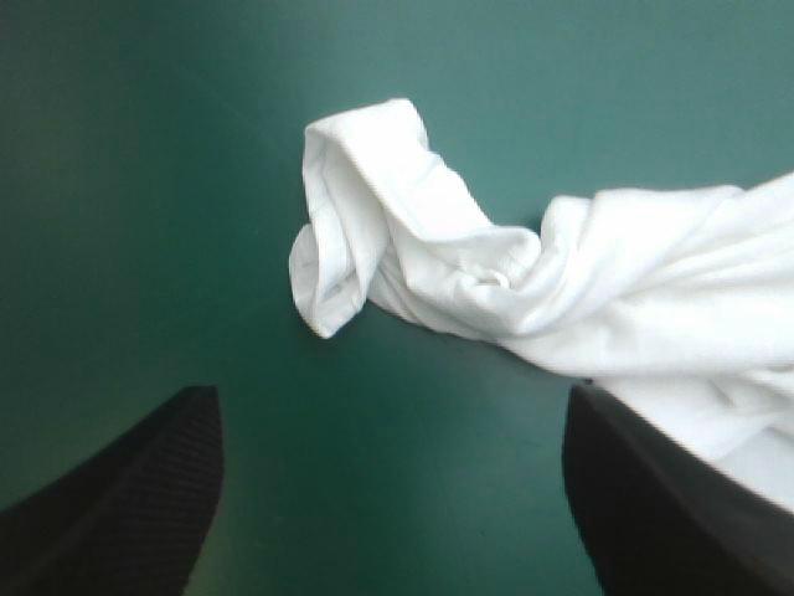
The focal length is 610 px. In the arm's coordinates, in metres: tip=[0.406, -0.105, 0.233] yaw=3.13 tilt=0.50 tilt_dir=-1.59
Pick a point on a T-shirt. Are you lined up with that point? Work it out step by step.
T-shirt: at (558, 287)
Where the gripper would land: (395, 384)
Offset right in the picture ≈ 0.070 m
Offset up in the picture ≈ 0.040 m
Picture right, in the arm's axes = (cos(yaw), sin(yaw)) = (cos(3.13), sin(3.13)) = (-1.000, 0.012)
Picture up, in the arm's axes = (-sin(yaw), cos(yaw)) = (-0.012, -1.000)
Move = offset right * picture right + offset up * picture up = 0.070 * (-1.000, 0.012) + 0.040 * (-0.012, -1.000) = (-0.070, -0.039) m
Goal = tip + move = (0.406, -0.105) + (-0.070, -0.039) = (0.336, -0.144) m
Length of the move = sqrt((-0.070)^2 + (-0.039)^2) = 0.080 m
Lined up (within 0.02 m)? 0.080 >= 0.02, so no
